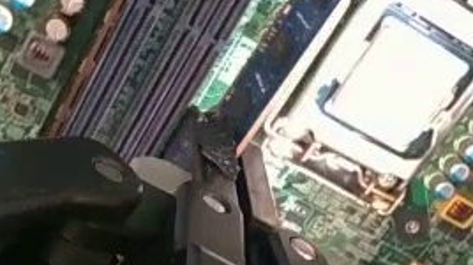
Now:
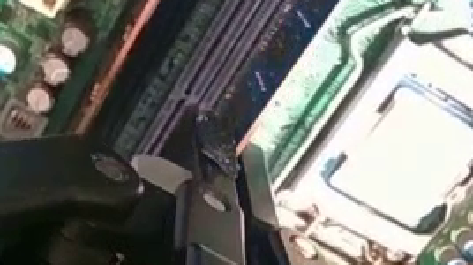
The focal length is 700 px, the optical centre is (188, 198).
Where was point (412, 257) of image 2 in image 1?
[402, 181]
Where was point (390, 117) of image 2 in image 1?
[378, 45]
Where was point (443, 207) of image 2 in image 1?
[430, 132]
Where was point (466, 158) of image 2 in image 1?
[450, 83]
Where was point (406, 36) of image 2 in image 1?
out of view
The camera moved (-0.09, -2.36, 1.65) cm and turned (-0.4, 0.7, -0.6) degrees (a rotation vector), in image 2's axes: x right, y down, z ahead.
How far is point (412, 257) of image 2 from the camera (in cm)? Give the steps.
Same point in image 1: (402, 181)
Lens distortion: small
Without the rotation = (402, 181) rotated by (0.4, -0.7, 0.6) degrees = (393, 178)
Disparity in y = 178 - 257 = -79 px
Pixels from centre = 178 - 198 = -20 px
Depth = (focal length · move down - pixels from centre · move ahead) / disparity = (700 · (-2.36) - (-20) · 1.65) / (-79) = (-1652 - (-33)) / (-79) = -1619 / (-79) = 20.5 cm
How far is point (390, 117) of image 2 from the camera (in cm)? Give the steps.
Same point in image 1: (378, 45)
Lens distortion: small
Without the rotation = (378, 45) rotated by (0.4, -0.7, 0.6) degrees = (371, 42)
Disparity in y = 42 - 117 = -75 px
Pixels from centre = 42 - 198 = -156 px
Depth = (focal length · move down - pixels from centre · move ahead) / disparity = (700 · (-2.36) - (-156) · 1.65) / (-75) = (-1652 - (-257.4)) / (-75) = -1394.6 / (-75) = 18.6 cm
